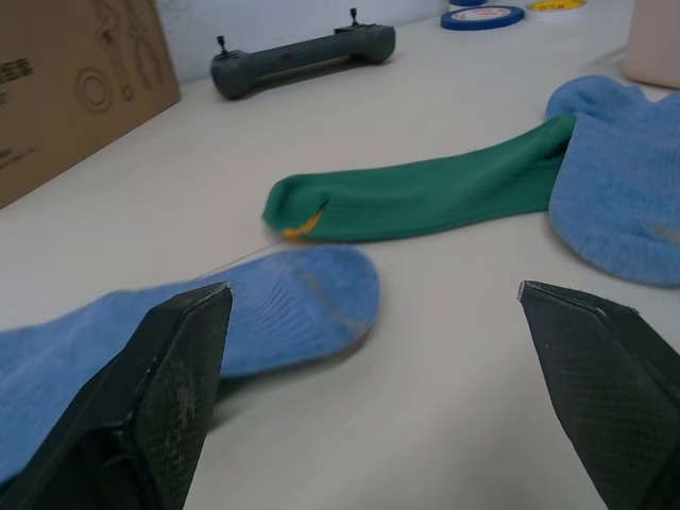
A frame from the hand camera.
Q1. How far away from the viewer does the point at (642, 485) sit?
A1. about 2.4 inches

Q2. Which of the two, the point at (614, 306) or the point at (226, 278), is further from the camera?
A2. the point at (226, 278)

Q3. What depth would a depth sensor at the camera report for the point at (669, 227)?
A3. about 7.5 inches

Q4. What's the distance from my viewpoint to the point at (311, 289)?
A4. about 7.2 inches

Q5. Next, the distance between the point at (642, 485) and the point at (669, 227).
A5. about 6.9 inches

